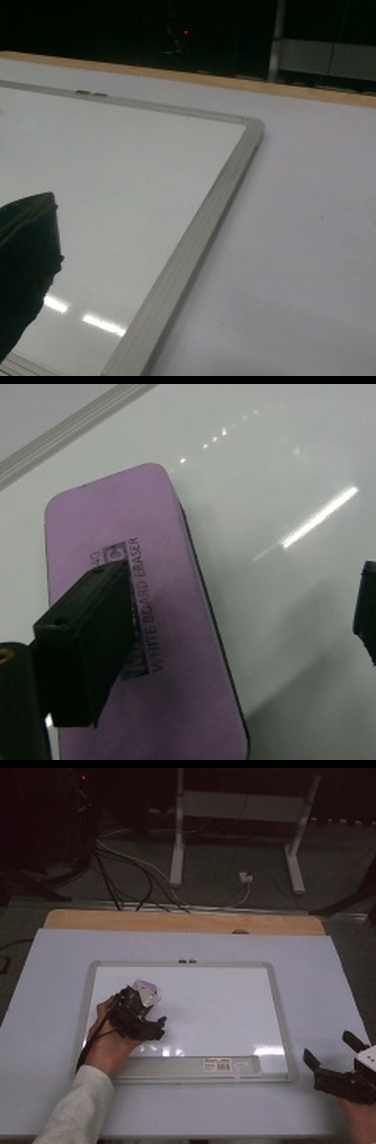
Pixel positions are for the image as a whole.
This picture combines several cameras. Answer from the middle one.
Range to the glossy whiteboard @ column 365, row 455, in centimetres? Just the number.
14.4
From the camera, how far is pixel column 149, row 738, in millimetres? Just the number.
80
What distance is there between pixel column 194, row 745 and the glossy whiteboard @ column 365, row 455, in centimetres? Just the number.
13.7
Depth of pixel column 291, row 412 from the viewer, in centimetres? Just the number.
16.3
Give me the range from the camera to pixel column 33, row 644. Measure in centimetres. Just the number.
6.7
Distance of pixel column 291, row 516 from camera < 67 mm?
no
